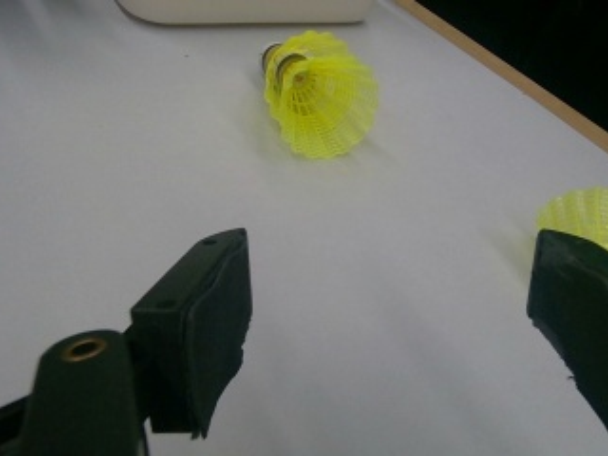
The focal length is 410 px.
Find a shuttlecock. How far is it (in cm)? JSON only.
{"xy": [320, 94], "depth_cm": 27.0}
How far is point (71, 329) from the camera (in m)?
0.155
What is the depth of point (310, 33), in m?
0.250
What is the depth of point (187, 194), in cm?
21.5
